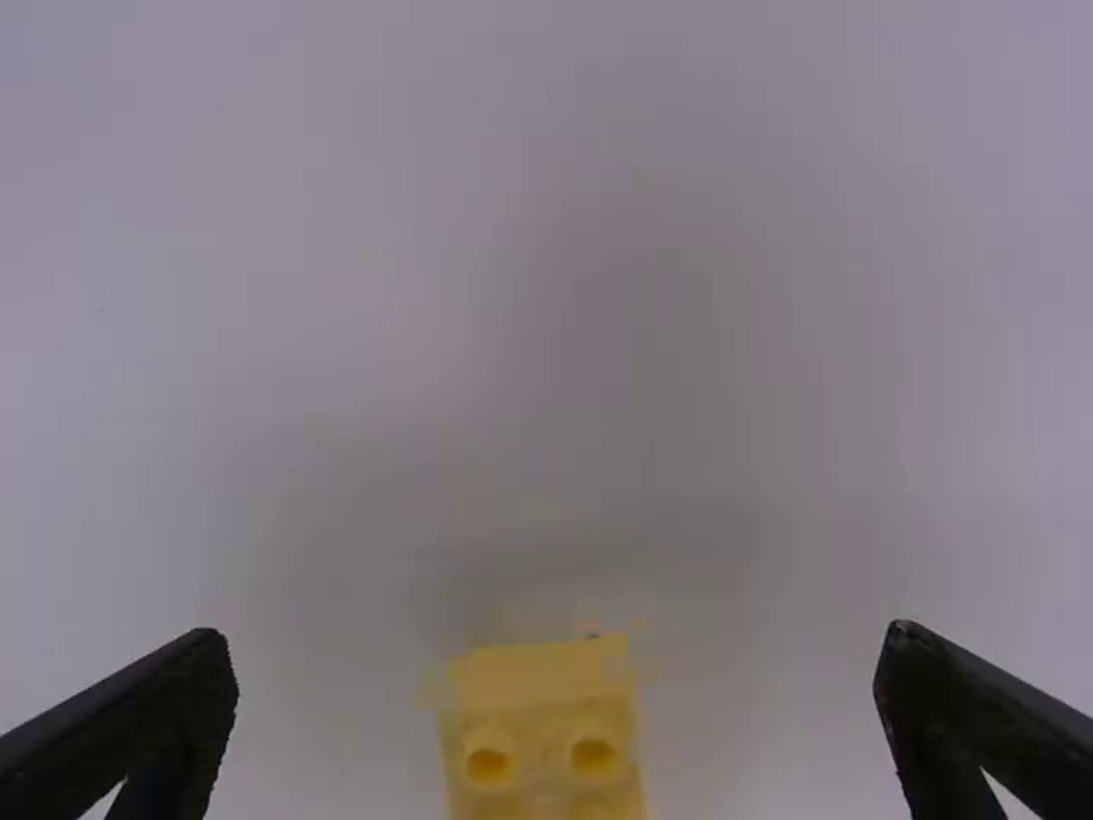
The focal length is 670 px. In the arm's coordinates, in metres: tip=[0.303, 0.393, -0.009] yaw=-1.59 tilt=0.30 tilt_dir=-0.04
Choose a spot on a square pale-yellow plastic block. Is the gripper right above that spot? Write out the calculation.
Square pale-yellow plastic block: pixel (540, 716)
Where the gripper would land: (552, 592)
Offset right in the image ≈ -0.002 m
Offset up in the image ≈ -0.010 m
Image right, in the arm's axes = (cos(yaw), sin(yaw)) = (cos(-1.59), sin(-1.59)) = (-0.019, -1.000)
Image up, in the arm's axes = (-sin(yaw), cos(yaw)) = (1.000, -0.019)
Move = offset right · image right + offset up · image up = -0.002 · (-0.019, -1.000) + (-0.010) · (1.000, -0.019) = (-0.010, 0.002) m
Target = tip + move = (0.303, 0.393) + (-0.010, 0.002) = (0.293, 0.395) m
Length of the move = √((-0.010)² + 0.002²) = 0.010 m
Lined up (within 0.02 m)? 0.010 < 0.02, so yes
